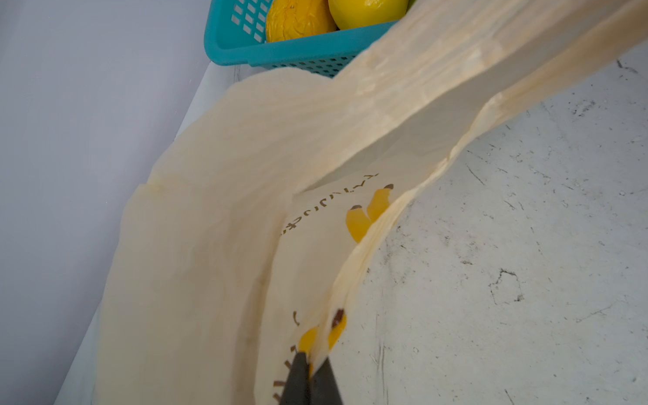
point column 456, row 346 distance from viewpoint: 235 millimetres
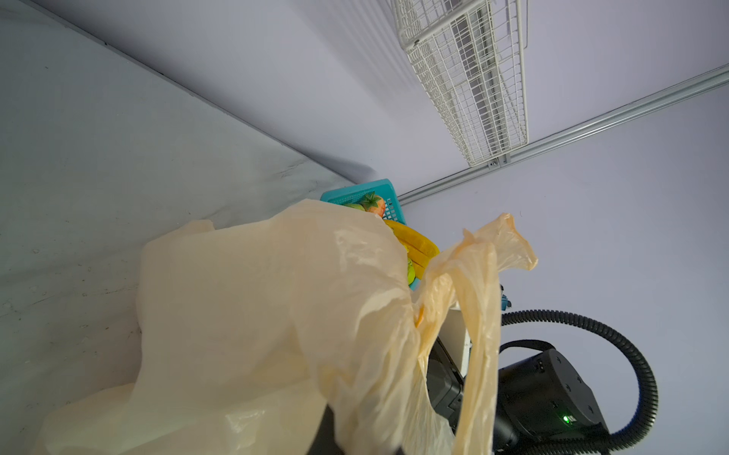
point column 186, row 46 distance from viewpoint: 342 millimetres
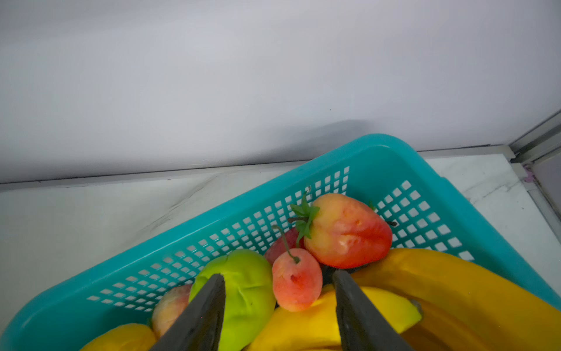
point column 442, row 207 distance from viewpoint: 158 millimetres
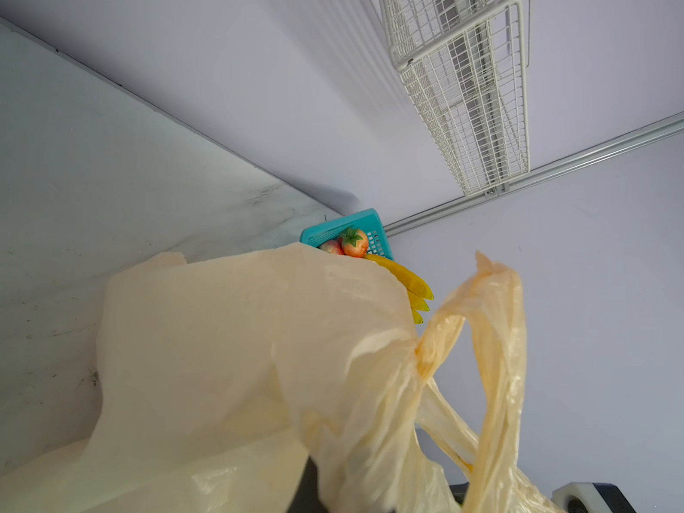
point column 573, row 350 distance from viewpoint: 678 millimetres
